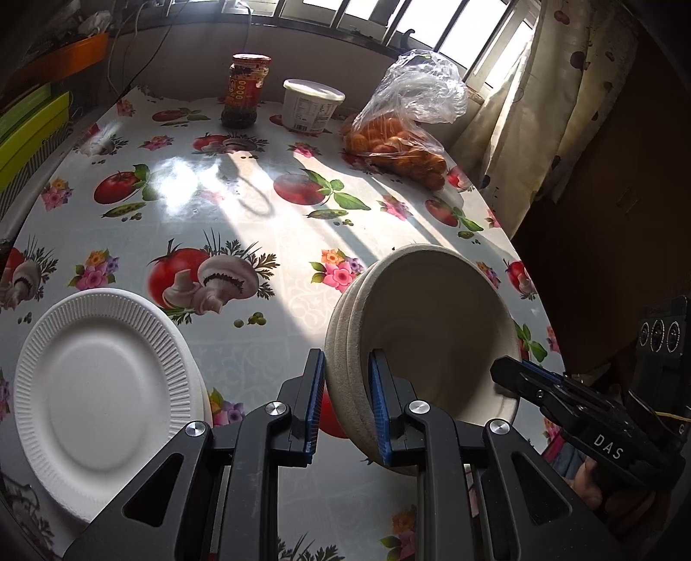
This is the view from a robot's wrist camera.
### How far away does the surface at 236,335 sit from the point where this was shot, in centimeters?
About 19.2 cm

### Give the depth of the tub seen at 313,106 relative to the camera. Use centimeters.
About 38.1 cm

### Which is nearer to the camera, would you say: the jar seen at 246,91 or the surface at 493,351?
The surface at 493,351

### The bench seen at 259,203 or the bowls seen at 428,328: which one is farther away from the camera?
The bench

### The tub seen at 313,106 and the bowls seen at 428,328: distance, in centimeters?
About 41.8 cm

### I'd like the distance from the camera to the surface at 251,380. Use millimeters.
About 177 mm

